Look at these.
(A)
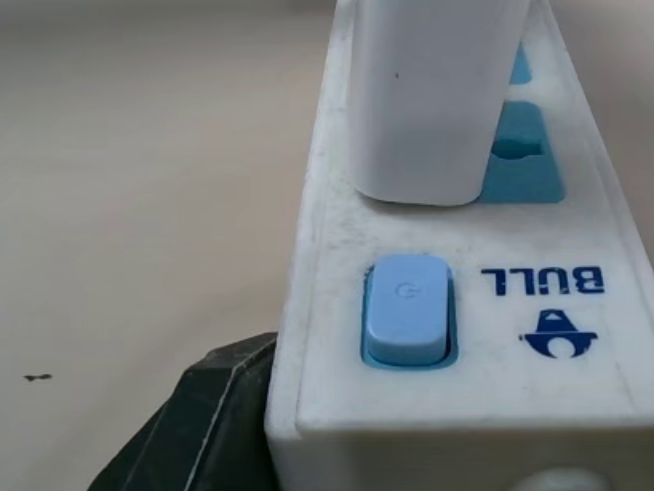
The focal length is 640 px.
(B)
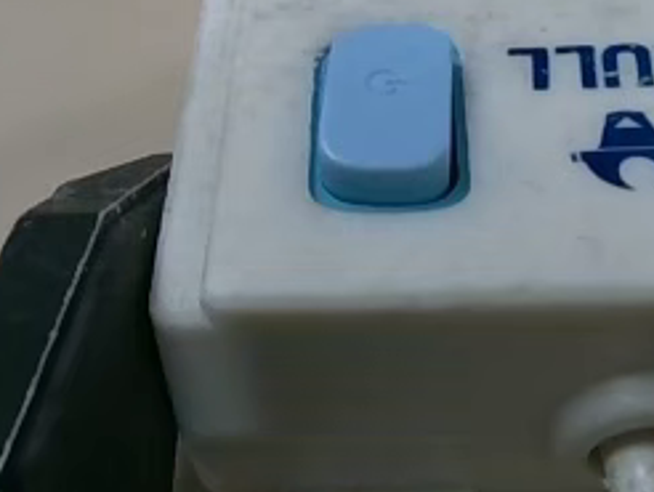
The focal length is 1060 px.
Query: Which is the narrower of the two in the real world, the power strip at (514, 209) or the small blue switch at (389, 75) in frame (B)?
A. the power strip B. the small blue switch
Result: B. the small blue switch
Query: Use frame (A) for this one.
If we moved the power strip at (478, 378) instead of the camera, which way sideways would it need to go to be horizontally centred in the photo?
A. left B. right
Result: A. left
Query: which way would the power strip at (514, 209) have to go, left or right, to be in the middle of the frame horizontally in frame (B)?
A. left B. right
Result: A. left
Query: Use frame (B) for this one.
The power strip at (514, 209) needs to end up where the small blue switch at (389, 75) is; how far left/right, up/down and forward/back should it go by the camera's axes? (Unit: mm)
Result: 9 mm left, then 10 mm up, then 4 mm forward.
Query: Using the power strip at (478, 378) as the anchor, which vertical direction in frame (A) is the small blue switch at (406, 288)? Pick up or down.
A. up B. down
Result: A. up
